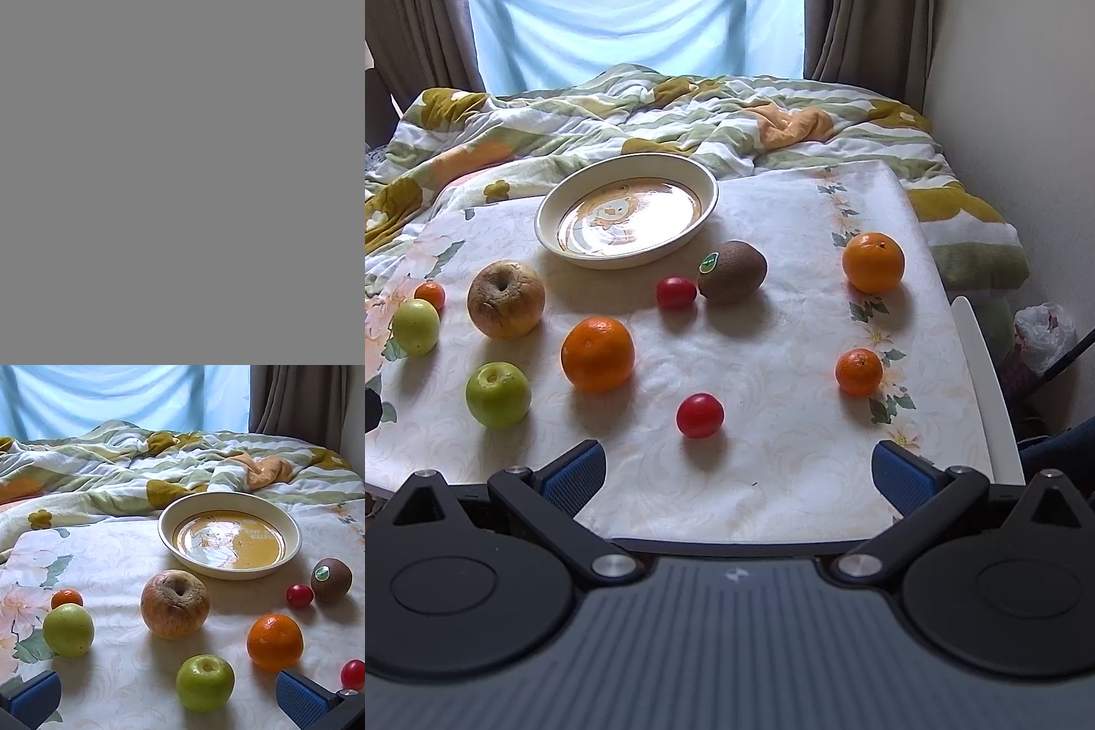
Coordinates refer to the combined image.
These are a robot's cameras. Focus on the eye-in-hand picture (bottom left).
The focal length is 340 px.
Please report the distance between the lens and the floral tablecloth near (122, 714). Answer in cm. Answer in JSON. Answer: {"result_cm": 29.2}
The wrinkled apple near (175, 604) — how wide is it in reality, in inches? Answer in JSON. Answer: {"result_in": 2.7}
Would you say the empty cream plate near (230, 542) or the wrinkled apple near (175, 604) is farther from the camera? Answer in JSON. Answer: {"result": "empty cream plate"}
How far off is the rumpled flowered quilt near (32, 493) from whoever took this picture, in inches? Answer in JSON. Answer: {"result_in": 36.4}
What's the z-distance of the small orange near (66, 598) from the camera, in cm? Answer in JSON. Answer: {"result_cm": 35.8}
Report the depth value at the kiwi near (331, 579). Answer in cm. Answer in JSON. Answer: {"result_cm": 36.1}
